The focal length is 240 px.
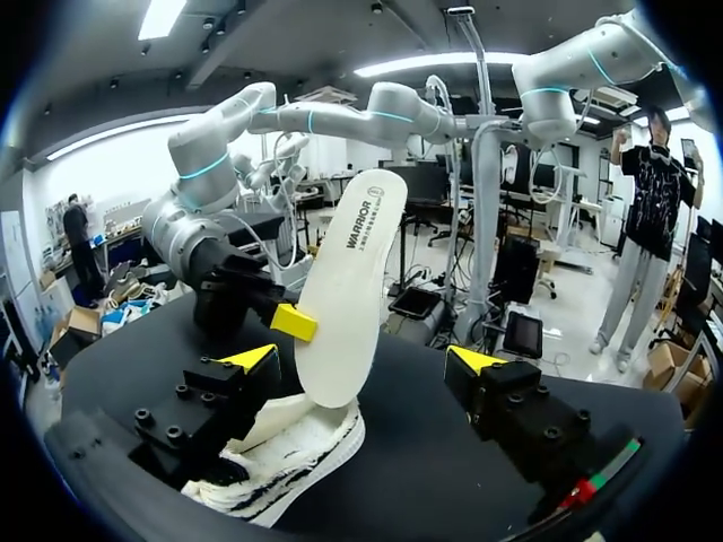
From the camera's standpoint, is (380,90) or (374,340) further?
(380,90)

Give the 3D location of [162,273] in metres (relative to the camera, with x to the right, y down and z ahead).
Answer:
(-1.170, 0.049, 1.023)

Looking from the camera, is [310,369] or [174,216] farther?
[174,216]

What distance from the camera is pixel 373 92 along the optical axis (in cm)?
49.6

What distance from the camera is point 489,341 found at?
3.520ft

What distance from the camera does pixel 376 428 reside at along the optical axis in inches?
8.99

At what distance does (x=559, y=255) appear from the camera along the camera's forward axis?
5.051 feet

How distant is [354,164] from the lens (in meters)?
6.54

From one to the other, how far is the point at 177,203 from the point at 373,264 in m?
0.31

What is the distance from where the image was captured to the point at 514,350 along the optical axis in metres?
0.81

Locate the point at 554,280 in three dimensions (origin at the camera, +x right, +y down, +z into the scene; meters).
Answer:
(1.998, 0.160, 1.919)

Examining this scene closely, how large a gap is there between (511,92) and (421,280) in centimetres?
463.3

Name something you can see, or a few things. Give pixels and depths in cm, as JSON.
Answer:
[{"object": "insole", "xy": [350, 282], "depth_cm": 21.7}, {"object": "shoe", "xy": [281, 453], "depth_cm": 18.5}]

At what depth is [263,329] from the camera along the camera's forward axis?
1.336 ft

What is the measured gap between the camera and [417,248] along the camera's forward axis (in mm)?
2912

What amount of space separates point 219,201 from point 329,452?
0.37 meters

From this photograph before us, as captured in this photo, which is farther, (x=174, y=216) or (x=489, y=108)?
(x=489, y=108)

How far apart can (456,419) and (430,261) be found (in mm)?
2413
